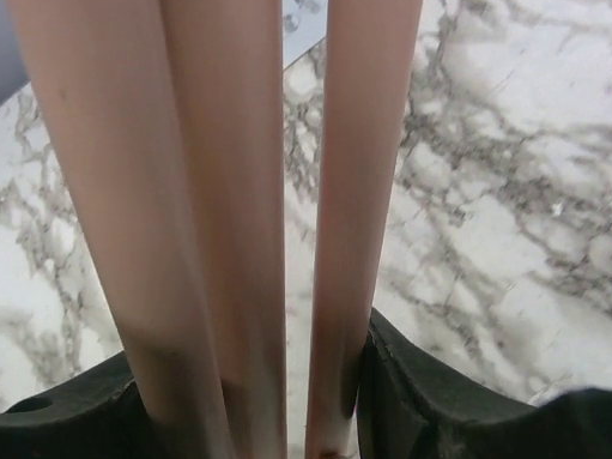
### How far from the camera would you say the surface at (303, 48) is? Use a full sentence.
The depth of the surface at (303, 48) is 40.3 cm.

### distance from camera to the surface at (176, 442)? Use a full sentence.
From the look of it, the surface at (176, 442) is 8.9 cm from the camera.

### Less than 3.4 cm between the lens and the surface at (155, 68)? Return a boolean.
false

